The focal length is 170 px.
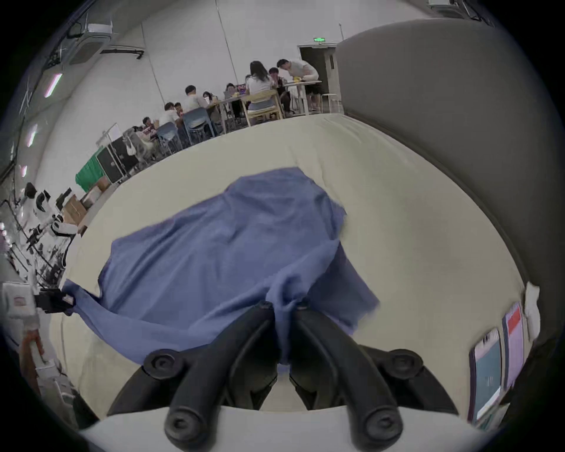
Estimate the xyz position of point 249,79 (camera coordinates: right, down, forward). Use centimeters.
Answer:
(-46.6, -210.2, 176.5)

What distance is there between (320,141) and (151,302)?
686mm

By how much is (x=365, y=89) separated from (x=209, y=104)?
2785 millimetres

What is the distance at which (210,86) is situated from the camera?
3669 millimetres

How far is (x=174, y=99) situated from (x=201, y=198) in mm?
6076

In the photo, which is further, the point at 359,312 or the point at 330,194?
the point at 330,194

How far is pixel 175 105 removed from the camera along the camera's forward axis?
2.495m

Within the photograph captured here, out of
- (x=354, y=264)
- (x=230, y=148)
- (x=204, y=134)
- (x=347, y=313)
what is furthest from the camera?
(x=204, y=134)

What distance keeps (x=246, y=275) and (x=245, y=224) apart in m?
0.107

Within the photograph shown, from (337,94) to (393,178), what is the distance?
6589 millimetres

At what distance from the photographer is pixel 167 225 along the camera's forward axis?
36.2 cm

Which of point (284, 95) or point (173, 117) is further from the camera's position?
point (284, 95)

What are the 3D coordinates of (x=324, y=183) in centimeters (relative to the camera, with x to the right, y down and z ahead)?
(10.0, -10.1, 37.8)

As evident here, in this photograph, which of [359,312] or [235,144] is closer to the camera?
[359,312]

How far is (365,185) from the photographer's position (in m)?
0.348

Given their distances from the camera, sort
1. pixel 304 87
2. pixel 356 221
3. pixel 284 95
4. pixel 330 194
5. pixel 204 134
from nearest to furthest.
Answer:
pixel 356 221 < pixel 330 194 < pixel 304 87 < pixel 204 134 < pixel 284 95

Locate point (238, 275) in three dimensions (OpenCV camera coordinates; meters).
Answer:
(-0.069, 0.077, 0.253)

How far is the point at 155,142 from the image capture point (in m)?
2.740

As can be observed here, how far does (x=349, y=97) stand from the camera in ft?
2.473

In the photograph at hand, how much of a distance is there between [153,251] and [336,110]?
457.7cm

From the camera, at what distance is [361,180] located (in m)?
0.364

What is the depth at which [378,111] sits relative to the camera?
22.11 inches

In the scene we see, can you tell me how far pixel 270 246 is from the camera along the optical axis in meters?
0.281
